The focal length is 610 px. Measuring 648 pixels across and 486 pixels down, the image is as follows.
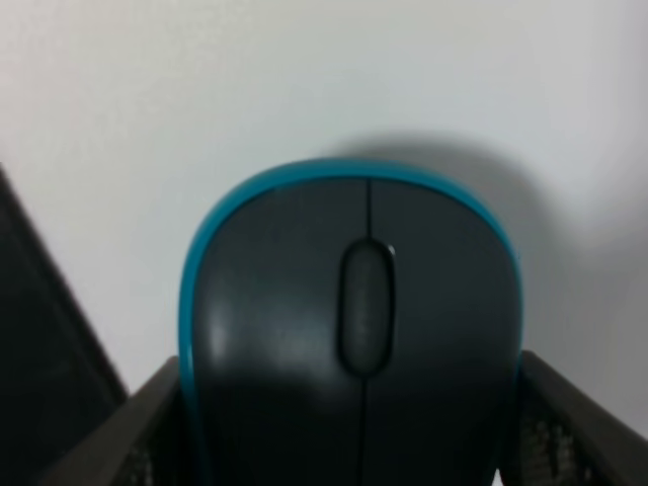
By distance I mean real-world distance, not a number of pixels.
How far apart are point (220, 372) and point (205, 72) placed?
0.184 ft

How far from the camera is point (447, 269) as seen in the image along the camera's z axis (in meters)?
0.11

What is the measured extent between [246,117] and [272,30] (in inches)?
0.67

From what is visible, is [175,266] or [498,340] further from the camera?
[175,266]

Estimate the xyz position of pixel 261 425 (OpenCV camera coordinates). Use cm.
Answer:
(-1.0, 3.1, 10.6)

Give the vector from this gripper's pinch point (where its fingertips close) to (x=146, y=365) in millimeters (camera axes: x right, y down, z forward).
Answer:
(-46, -3, 24)

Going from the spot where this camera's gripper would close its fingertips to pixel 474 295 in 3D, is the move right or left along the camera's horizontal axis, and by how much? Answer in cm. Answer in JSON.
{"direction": "right", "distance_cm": 2.2}

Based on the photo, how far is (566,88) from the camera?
122 mm

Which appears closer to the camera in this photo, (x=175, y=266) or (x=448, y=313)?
(x=448, y=313)

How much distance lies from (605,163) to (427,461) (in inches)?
2.81

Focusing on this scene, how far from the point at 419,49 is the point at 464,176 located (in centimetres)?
2.8

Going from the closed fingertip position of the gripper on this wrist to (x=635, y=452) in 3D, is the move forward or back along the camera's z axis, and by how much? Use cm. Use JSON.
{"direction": "back", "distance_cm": 3.2}

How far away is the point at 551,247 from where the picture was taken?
0.14 m

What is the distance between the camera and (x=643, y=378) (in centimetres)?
15.2

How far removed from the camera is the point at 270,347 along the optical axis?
0.346ft

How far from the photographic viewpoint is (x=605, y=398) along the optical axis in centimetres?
9.7

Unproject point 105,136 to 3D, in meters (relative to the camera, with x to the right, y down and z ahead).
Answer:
(-0.042, -0.022, 0.121)

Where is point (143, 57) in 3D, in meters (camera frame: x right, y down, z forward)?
(-0.033, -0.036, 0.115)

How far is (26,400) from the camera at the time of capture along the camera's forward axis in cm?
14.5

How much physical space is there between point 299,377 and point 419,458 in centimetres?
2.6

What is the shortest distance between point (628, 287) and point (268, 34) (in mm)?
98

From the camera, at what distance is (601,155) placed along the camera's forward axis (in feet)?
0.42

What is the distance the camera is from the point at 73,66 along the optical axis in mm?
115

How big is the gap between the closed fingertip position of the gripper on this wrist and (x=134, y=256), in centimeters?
5.5
